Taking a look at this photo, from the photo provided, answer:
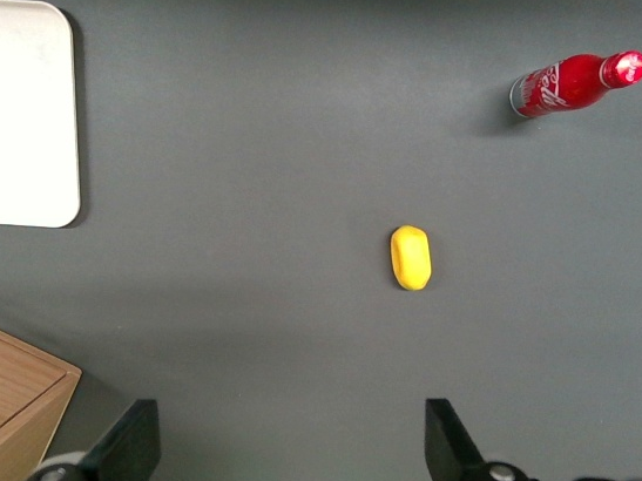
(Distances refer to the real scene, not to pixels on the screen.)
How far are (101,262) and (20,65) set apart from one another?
254mm

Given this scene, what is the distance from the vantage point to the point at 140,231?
57.8 centimetres

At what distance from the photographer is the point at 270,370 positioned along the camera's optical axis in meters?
0.61

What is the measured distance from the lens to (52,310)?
59.6 centimetres

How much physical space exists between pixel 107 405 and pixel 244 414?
0.636 feet

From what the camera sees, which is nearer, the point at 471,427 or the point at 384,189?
the point at 384,189

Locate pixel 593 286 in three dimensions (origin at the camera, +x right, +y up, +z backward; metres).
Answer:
(0.362, -0.062, -0.601)

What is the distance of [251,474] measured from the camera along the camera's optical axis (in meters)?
0.65

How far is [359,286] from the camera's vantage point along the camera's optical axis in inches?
23.44

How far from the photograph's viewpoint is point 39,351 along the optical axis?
23.73 inches

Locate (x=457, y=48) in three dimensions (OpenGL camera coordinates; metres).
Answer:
(0.162, 0.228, -0.544)

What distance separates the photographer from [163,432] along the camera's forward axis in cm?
63.0

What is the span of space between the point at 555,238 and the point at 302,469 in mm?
476

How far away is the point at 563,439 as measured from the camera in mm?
642

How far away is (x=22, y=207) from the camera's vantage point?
56.8 cm

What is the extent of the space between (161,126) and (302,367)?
36.3 centimetres

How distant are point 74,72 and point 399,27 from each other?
39.2cm

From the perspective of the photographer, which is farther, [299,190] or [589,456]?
[589,456]

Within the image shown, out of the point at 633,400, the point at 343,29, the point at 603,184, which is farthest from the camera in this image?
the point at 633,400

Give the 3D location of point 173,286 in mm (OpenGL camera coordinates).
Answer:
(-195, -61, -592)

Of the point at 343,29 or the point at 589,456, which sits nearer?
the point at 343,29

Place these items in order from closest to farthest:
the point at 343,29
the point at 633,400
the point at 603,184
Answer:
the point at 343,29, the point at 603,184, the point at 633,400

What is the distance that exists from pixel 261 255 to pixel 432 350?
0.27 m
